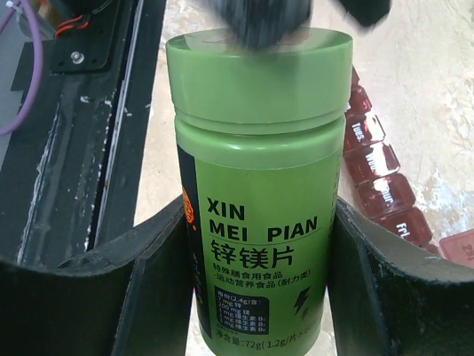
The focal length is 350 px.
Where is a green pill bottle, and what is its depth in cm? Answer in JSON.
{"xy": [260, 118], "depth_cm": 7.7}
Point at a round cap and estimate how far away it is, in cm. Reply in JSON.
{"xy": [291, 87], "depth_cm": 7.6}
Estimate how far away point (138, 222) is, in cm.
31.9
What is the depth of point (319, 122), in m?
0.083
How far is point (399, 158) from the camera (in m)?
0.302
